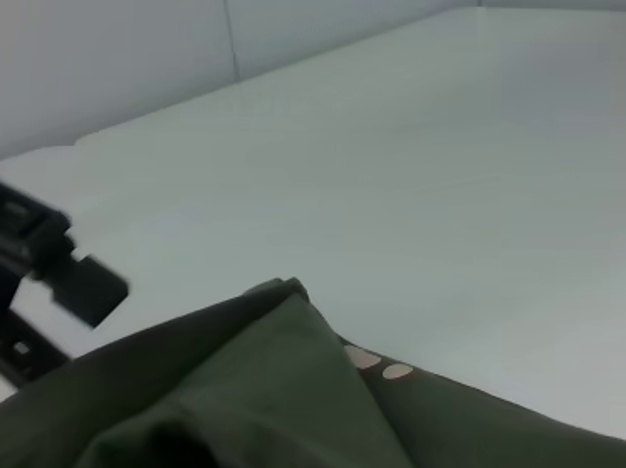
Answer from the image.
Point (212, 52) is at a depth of 110.7 centimetres.
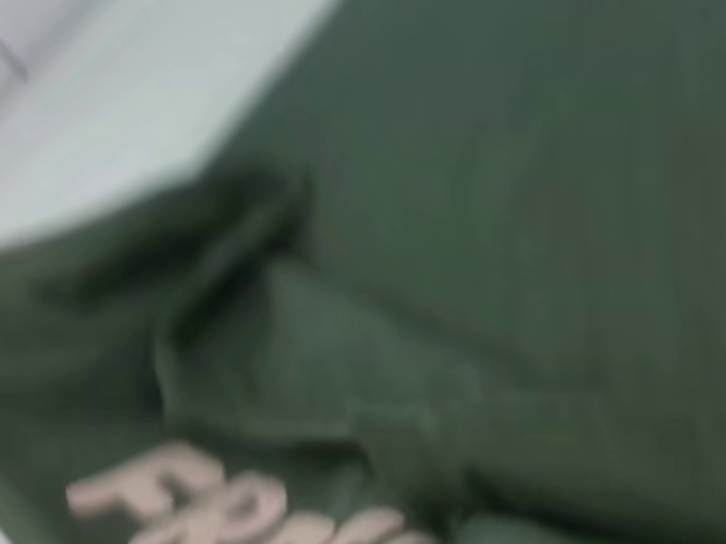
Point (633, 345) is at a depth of 39.6 centimetres.
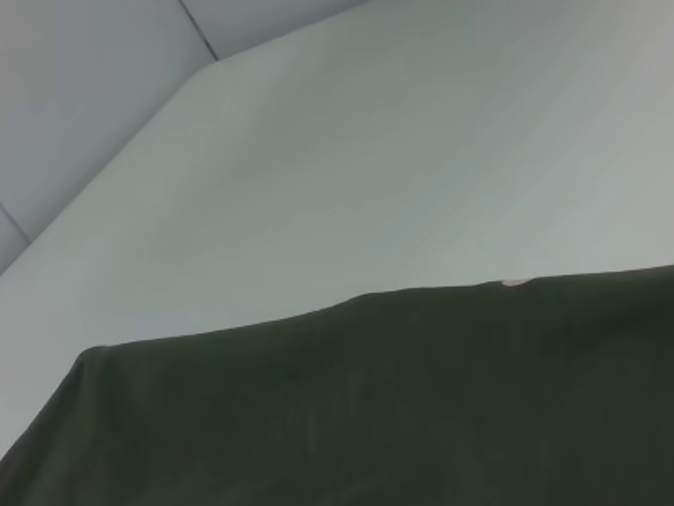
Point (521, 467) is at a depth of 42.1 centimetres.
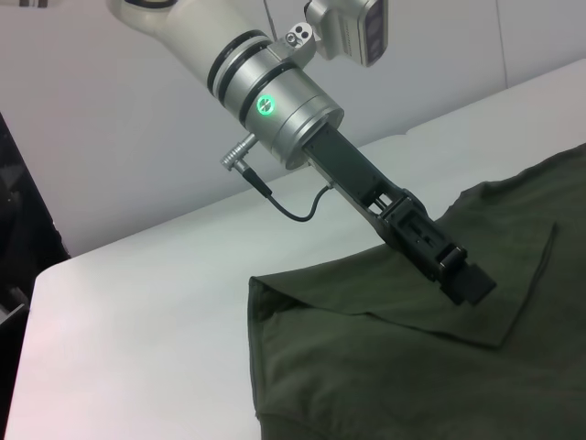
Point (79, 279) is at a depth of 72.3 centimetres.
